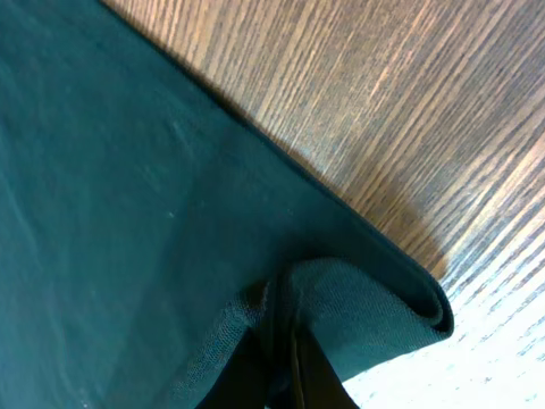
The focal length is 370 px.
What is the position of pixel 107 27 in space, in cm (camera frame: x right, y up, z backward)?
(-7.5, 8.0, -16.6)

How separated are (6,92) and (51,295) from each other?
142 millimetres

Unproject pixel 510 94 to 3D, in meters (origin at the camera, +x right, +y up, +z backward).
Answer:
(0.073, 0.033, -0.111)

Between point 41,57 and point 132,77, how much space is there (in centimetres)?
6.2

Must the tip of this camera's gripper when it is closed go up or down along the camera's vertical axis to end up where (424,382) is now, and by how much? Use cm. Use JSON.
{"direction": "down", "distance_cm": 4.3}

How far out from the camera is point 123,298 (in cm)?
22.9

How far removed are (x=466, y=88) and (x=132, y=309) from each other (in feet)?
0.70

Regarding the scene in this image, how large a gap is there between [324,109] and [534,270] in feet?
0.30

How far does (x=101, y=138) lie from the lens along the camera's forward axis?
0.622 feet

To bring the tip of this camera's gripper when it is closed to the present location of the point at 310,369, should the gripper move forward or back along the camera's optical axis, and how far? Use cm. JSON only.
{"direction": "back", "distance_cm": 2.9}

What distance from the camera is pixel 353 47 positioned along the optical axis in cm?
12.5

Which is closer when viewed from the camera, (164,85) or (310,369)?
(310,369)

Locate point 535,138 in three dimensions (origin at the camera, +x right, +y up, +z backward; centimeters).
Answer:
(8.1, 2.0, -11.2)

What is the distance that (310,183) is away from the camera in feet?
0.49

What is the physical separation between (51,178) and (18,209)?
5.0cm

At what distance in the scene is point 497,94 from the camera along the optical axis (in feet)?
0.37

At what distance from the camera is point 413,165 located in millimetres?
130

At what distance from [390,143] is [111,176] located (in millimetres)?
143

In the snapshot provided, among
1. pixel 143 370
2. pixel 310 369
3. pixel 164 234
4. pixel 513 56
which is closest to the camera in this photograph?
pixel 310 369

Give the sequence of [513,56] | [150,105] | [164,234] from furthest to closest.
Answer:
[164,234] > [150,105] > [513,56]

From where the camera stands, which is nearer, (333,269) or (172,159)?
(333,269)

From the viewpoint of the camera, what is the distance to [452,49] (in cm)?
11.3

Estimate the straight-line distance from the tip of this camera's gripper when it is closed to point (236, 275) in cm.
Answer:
8.6

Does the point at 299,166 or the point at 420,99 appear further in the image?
the point at 299,166

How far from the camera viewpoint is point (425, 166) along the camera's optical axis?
0.13 metres

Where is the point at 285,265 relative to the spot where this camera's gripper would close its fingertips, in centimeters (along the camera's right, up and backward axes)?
(0.5, 0.8, -6.8)

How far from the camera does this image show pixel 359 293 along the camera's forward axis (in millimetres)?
147
